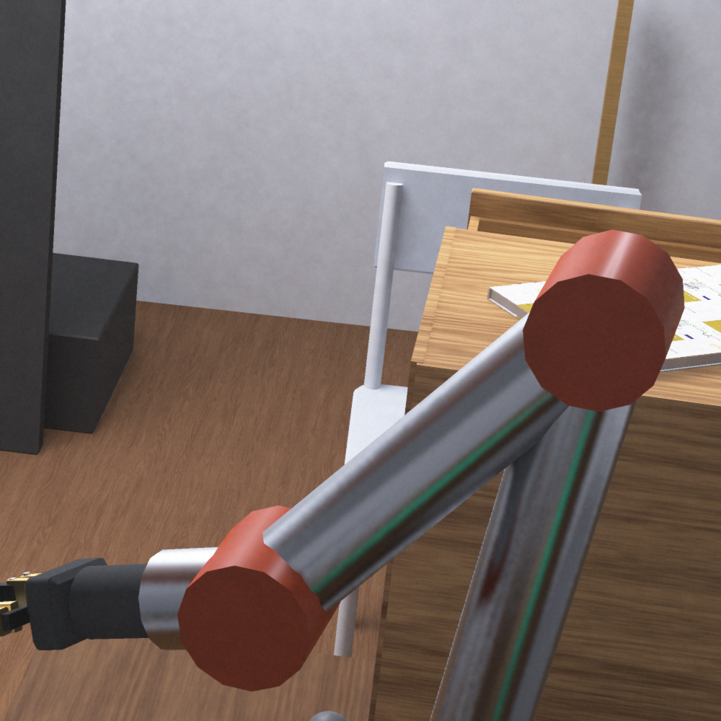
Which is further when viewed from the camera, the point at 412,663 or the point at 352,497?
the point at 412,663

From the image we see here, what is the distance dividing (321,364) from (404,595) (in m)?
3.46

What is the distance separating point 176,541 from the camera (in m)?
4.09

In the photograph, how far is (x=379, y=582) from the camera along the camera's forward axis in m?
4.02

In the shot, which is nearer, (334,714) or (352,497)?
(352,497)

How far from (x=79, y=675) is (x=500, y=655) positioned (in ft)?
2.83

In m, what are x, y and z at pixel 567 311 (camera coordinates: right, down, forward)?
(0.113, -0.027, 1.199)

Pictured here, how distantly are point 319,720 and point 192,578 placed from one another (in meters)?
0.71

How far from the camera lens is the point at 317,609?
4.140ft

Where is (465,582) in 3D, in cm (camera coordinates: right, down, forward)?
(7.3, 15.5, 152.9)

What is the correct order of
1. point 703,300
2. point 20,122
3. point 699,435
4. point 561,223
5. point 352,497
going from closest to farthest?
point 352,497 < point 699,435 < point 703,300 < point 561,223 < point 20,122

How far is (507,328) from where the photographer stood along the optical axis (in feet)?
5.11

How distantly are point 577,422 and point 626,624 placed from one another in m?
0.34

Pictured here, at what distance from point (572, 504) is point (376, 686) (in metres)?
0.37

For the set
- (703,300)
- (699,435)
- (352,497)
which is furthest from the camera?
(703,300)

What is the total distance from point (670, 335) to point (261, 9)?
152.14 inches

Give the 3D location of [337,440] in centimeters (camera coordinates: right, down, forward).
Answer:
(-4.8, 16.9, 459.7)

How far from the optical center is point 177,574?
1.29 metres

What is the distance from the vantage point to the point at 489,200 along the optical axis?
189.6cm

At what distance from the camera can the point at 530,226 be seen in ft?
6.21

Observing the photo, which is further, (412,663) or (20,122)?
(20,122)

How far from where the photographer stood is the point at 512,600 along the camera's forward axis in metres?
1.28

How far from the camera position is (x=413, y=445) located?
1.24m
